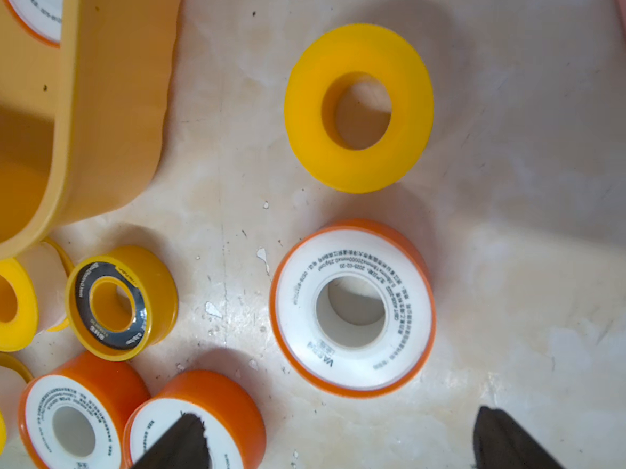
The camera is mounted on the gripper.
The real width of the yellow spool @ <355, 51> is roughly 2.3 inches.
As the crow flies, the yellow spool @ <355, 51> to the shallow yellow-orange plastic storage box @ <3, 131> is 8.4 inches.
